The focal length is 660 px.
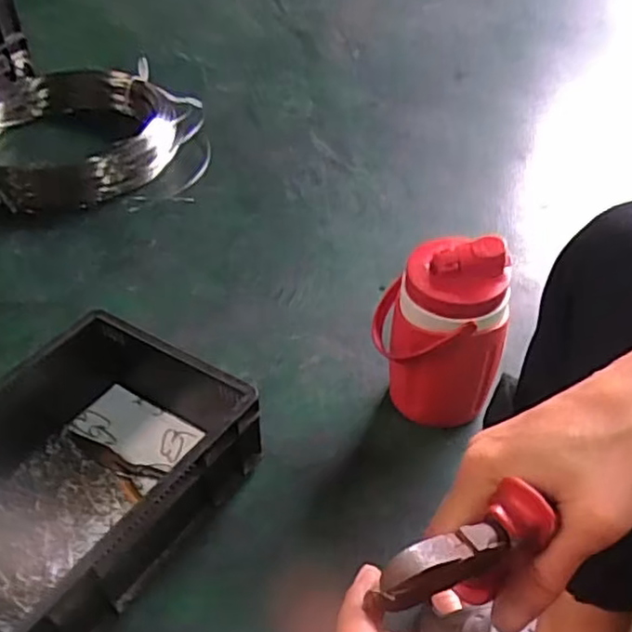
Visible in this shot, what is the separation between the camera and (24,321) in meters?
0.95

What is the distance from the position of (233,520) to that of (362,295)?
1.391 ft

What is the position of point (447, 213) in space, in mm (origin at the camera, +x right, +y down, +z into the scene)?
(225, -167, 1169)

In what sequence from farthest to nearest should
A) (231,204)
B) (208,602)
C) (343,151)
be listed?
1. (343,151)
2. (231,204)
3. (208,602)

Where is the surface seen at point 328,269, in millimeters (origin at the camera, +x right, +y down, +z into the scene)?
(20, -66, 1039)

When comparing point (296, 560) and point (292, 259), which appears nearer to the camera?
point (296, 560)

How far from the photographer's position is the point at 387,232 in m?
1.13

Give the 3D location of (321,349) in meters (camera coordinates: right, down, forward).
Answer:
(0.007, 0.050, 0.899)

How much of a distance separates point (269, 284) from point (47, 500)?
44.6 cm

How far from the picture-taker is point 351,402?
826 mm

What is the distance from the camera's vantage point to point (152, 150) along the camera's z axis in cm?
123.4

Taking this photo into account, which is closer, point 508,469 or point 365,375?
point 508,469

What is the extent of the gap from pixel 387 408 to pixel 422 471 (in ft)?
0.32

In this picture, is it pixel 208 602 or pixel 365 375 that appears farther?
pixel 365 375

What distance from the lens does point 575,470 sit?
23.3 cm

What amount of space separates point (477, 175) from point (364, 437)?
0.71m

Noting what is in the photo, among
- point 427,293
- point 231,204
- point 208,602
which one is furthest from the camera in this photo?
point 231,204

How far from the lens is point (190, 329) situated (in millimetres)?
933

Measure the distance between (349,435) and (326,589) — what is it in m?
0.20

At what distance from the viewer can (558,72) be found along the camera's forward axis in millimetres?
1930

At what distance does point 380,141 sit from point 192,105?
355mm

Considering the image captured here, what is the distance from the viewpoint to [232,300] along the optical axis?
38.78 inches

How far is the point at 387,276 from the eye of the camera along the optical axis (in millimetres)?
1034
